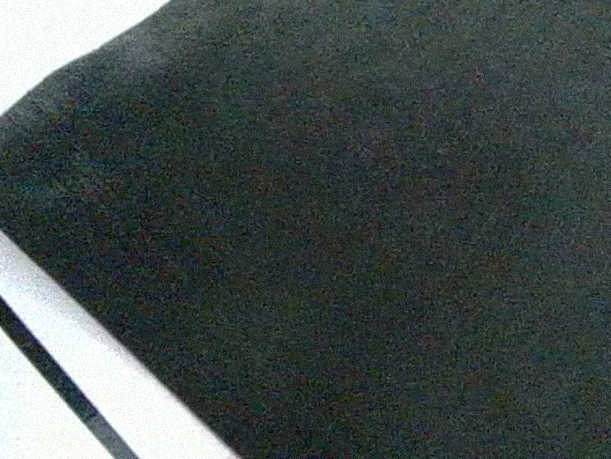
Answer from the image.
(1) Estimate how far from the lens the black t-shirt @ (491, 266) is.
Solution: around 185 mm
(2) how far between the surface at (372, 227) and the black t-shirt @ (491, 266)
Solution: around 39 mm
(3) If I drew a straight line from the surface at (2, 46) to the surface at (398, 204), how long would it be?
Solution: around 106 mm
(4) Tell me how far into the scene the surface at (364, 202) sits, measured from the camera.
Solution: around 176 mm
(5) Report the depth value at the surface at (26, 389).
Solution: around 152 mm
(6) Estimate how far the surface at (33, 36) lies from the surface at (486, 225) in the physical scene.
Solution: around 129 mm
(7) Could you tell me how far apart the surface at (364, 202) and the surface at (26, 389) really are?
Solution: around 91 mm
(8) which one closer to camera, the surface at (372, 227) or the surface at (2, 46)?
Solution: the surface at (2, 46)
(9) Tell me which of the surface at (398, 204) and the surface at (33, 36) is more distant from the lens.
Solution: the surface at (398, 204)
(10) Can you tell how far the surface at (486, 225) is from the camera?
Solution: around 186 mm
